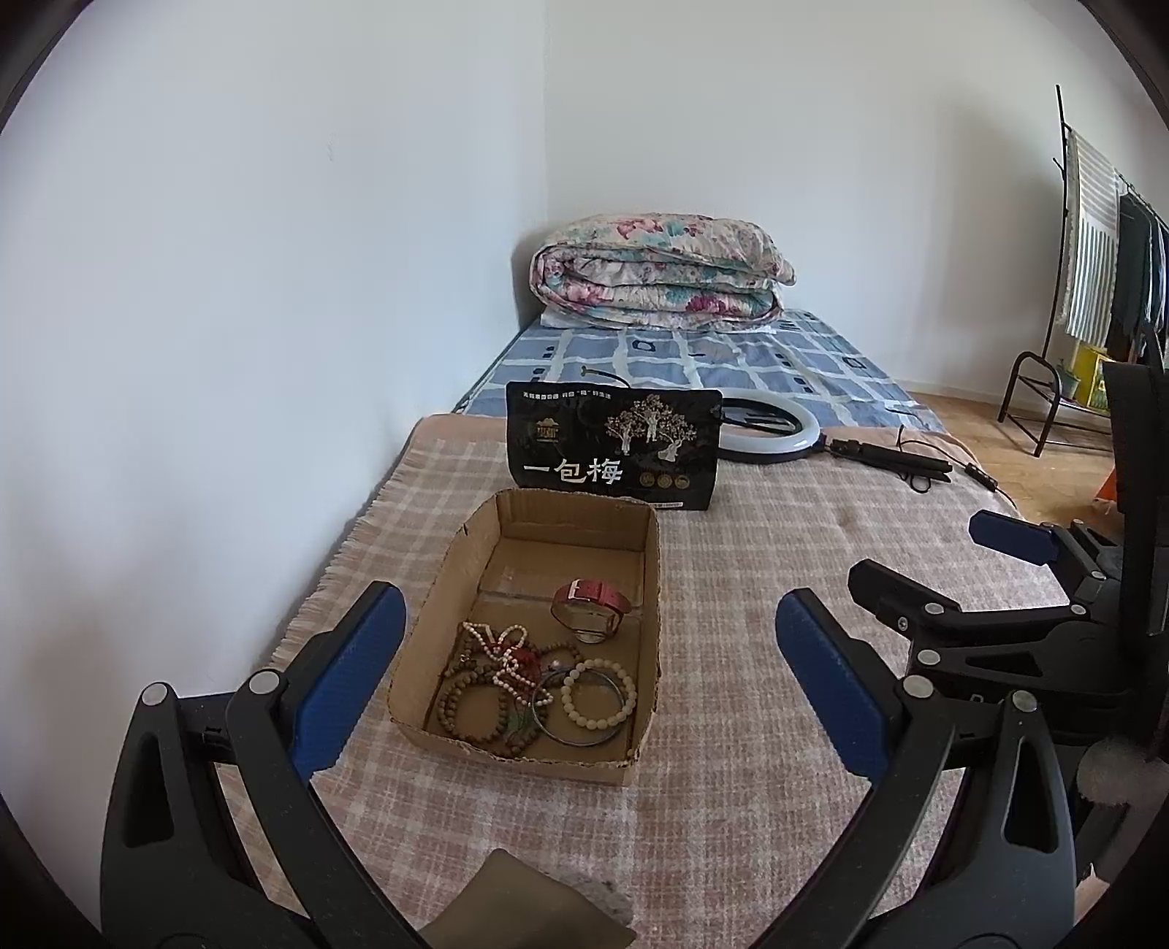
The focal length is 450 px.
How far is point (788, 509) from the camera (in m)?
0.509
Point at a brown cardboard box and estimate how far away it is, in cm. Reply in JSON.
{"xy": [527, 628], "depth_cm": 37.0}
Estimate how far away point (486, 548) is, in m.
0.435
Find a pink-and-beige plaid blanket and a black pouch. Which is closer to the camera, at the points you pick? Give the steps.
Pink-and-beige plaid blanket: at (731, 643), depth ~ 35.3 cm
Black pouch: at (614, 446), depth ~ 49.7 cm
Comparison: 35.3 < 49.7
Closer: pink-and-beige plaid blanket
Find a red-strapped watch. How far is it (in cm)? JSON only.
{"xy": [592, 604], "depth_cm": 33.6}
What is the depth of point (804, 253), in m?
1.467
